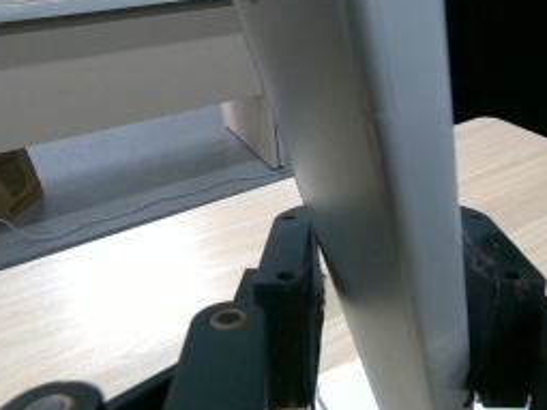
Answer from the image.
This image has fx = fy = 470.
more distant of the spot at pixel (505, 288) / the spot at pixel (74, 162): spot at pixel (74, 162)
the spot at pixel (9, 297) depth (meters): 0.432
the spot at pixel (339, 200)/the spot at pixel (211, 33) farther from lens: spot at pixel (211, 33)
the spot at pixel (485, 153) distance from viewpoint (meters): 0.569
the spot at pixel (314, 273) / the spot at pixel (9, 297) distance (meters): 0.422
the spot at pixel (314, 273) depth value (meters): 0.086
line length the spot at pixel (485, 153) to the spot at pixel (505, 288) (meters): 0.557
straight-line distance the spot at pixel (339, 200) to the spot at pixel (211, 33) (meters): 1.622
